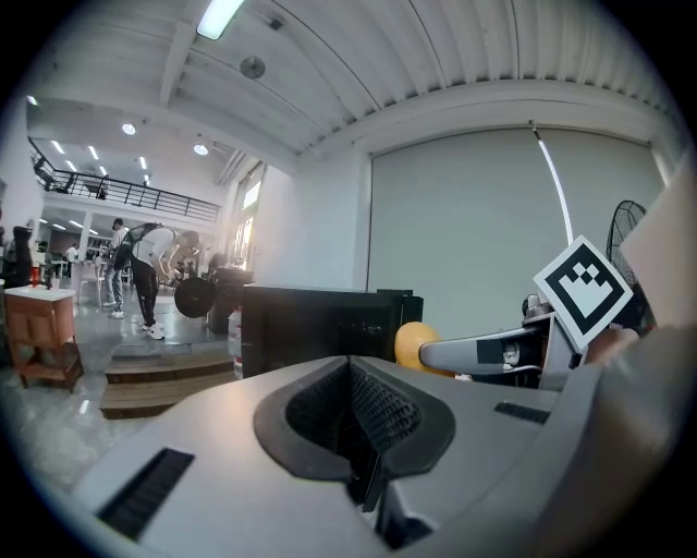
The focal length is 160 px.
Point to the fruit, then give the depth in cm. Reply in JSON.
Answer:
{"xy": [413, 344], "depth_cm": 16.5}

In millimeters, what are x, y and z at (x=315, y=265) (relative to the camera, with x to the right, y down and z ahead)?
(-367, -131, 1850)

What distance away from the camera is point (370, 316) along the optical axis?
0.430m

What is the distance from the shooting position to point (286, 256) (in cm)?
222.2

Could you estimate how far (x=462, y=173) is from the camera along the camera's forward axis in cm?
119.8

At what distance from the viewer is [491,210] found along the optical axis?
3.473 ft

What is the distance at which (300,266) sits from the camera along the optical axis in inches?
79.72

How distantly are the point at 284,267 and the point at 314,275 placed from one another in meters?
0.641

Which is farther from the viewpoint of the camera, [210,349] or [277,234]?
[277,234]

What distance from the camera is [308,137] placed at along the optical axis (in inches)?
73.55

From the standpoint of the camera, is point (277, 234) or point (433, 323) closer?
point (433, 323)

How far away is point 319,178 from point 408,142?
3.879ft

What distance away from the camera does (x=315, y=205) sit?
1.958 meters

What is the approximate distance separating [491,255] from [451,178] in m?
0.800

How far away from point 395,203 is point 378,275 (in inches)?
30.24

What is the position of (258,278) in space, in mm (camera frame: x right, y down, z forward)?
(-1585, 28, 2736)

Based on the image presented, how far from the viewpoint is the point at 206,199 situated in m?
4.762

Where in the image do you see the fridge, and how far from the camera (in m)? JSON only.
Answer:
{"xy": [317, 327], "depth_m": 0.354}

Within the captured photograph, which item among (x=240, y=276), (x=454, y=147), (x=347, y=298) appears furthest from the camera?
(x=240, y=276)
